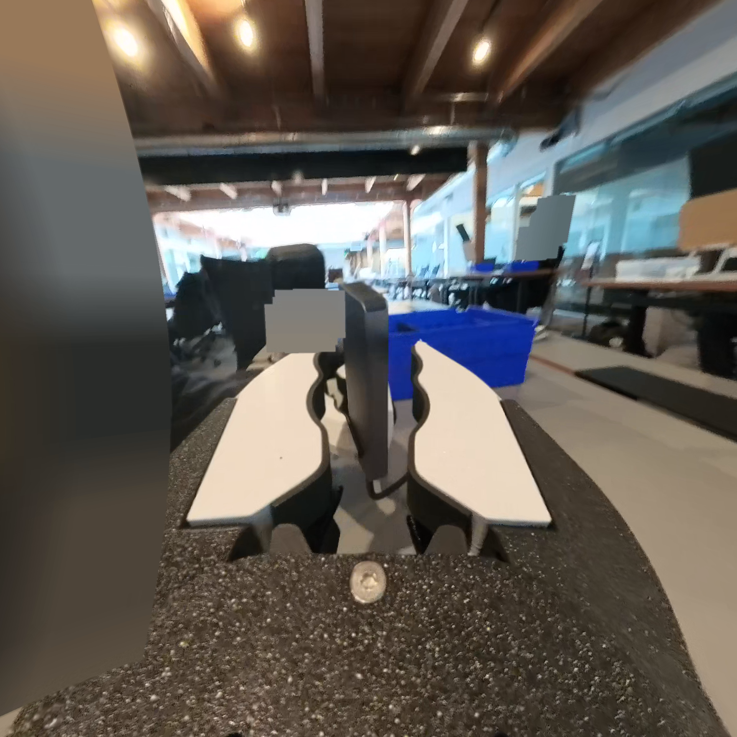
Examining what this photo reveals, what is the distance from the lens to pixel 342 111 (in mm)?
4332

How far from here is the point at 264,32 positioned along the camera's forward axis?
10.731 feet

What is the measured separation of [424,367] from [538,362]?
56.6 centimetres

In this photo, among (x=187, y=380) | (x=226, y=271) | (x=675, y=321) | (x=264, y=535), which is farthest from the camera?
(x=675, y=321)

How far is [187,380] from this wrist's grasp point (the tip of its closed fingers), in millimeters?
401

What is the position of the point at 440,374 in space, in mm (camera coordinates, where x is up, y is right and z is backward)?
(-2, 24, -104)

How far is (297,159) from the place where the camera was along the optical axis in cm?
475.2

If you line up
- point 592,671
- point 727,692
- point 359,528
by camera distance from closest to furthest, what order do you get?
point 592,671, point 727,692, point 359,528

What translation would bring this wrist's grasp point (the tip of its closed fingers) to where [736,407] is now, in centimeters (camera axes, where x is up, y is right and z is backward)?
(-5.7, 43.8, -22.5)

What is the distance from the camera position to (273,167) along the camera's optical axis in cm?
474.6

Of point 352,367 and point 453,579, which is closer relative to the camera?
point 453,579

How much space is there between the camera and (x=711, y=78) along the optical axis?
9.806 ft

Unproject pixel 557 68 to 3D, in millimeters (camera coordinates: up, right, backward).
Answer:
(4115, 2598, -4241)

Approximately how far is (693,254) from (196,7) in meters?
4.575

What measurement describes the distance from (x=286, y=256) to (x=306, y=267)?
0.055ft

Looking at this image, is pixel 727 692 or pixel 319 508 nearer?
pixel 319 508

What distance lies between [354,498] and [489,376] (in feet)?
0.979

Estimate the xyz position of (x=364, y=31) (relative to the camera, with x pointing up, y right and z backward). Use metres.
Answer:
(3.671, -0.040, -3.366)

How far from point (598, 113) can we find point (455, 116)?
1902 mm

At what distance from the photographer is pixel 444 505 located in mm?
66

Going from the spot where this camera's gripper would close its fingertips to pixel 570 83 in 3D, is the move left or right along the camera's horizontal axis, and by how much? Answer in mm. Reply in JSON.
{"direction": "right", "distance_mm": 2907}

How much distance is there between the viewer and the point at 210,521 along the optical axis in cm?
6.1

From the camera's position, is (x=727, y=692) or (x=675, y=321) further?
(x=675, y=321)

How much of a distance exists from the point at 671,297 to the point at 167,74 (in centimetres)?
551.5

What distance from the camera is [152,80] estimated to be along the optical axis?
3.812 meters

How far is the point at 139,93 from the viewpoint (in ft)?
13.150

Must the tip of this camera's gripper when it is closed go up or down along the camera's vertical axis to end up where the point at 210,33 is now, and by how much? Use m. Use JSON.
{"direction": "up", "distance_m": 3.509}
